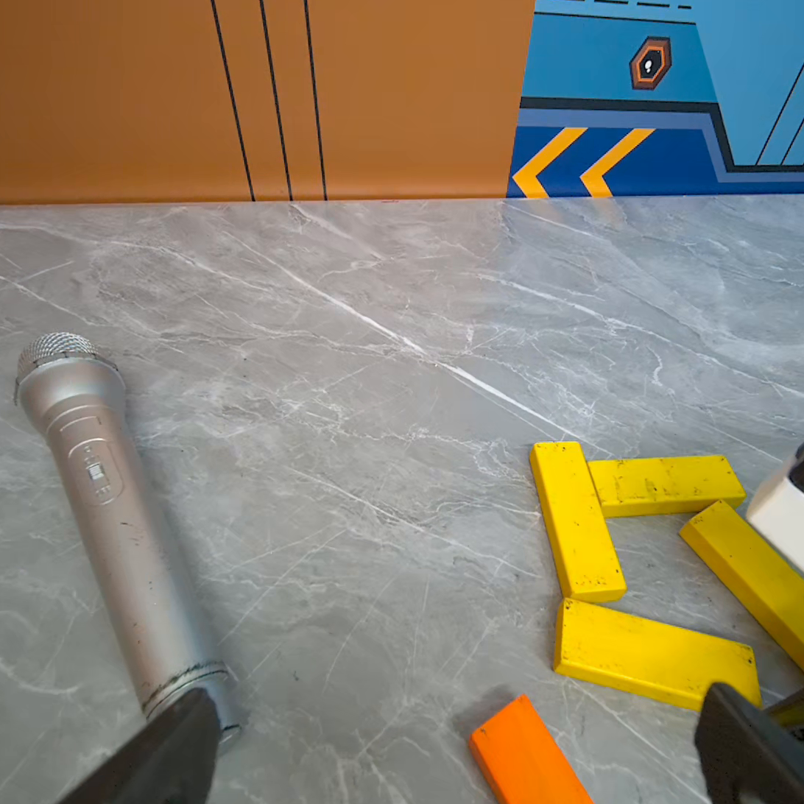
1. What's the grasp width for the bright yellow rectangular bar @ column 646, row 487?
3.2 centimetres
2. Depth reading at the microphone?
Looks like 25.9 centimetres.
